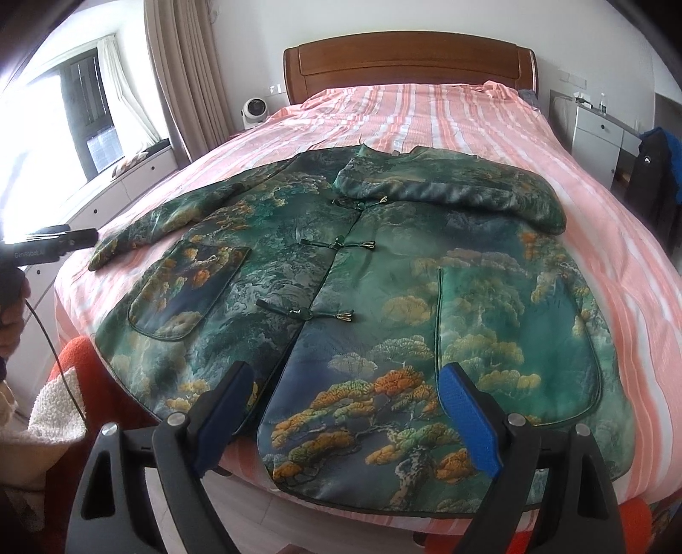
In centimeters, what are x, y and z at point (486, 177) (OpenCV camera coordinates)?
(19.7, -16.0, 30.0)

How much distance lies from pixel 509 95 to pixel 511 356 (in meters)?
1.764

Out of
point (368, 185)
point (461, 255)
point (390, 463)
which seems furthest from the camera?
point (368, 185)

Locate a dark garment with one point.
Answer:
(657, 171)

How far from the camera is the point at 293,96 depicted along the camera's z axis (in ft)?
5.221

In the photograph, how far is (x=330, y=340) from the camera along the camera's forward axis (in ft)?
0.617

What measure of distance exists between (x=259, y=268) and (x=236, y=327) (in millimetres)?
76

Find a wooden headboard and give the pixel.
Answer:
(409, 64)

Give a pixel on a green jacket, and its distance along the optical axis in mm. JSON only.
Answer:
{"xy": [341, 264], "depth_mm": 245}

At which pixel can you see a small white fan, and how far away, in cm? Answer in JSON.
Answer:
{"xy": [255, 112], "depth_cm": 171.7}

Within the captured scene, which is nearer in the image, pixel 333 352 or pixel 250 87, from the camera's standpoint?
pixel 333 352

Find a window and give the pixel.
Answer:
(85, 111)

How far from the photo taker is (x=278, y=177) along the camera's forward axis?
44.1 centimetres

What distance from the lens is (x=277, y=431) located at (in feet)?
0.453

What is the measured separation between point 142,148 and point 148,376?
104.51 inches

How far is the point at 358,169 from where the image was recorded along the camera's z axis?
362 mm

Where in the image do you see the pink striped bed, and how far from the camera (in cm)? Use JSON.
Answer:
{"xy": [469, 111], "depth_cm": 102.6}

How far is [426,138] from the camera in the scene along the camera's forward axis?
0.677 meters

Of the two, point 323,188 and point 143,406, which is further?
point 323,188

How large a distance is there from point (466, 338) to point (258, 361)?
0.149 metres

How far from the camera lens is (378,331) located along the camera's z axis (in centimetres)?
18.9

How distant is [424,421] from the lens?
0.138 m

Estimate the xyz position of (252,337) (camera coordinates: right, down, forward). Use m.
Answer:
(-0.071, 0.034, 0.194)
